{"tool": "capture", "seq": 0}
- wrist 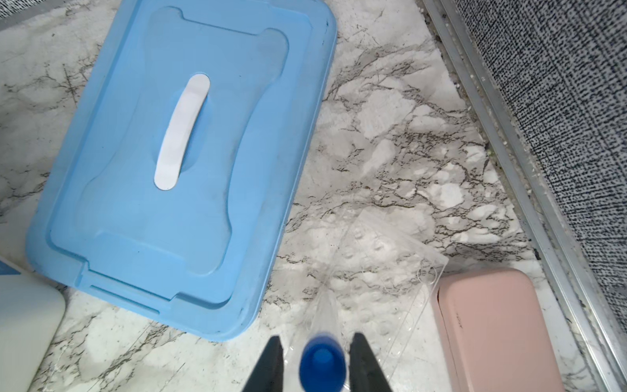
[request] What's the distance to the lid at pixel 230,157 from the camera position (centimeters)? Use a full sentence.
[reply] From the lens, the lid at pixel 230,157 is about 25.5 centimeters away.
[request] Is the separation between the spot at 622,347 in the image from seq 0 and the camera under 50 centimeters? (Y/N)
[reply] Y.
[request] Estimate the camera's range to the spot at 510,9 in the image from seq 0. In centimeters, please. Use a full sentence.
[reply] The spot at 510,9 in the image from seq 0 lies at roughly 26.5 centimeters from the camera.
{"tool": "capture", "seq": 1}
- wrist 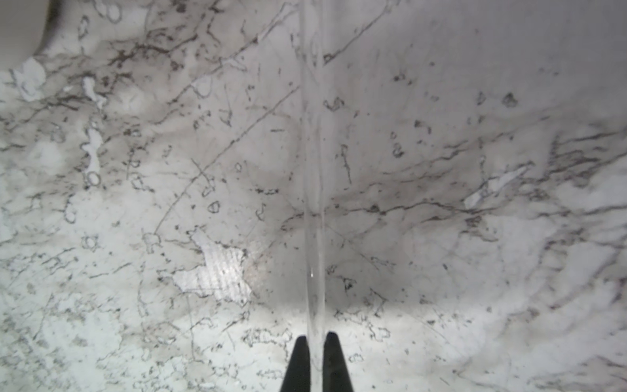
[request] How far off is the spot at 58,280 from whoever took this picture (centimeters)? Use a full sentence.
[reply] Looking through the camera, the spot at 58,280 is about 11.6 centimeters away.
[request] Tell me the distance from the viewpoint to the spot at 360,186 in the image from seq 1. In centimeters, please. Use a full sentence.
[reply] From where the picture was taken, the spot at 360,186 in the image from seq 1 is about 9.8 centimeters away.
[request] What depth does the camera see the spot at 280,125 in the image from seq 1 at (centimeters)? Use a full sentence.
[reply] The depth at the spot at 280,125 in the image from seq 1 is 9.4 centimeters.
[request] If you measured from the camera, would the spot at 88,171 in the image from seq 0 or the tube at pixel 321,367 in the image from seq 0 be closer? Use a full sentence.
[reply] In the comparison between the spot at 88,171 in the image from seq 0 and the tube at pixel 321,367 in the image from seq 0, the closer to the camera is the tube at pixel 321,367 in the image from seq 0.
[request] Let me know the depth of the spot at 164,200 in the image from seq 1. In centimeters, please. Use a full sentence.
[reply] The spot at 164,200 in the image from seq 1 lies at roughly 10.3 centimeters from the camera.
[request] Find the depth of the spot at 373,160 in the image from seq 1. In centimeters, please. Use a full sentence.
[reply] From the look of it, the spot at 373,160 in the image from seq 1 is 9.5 centimeters from the camera.
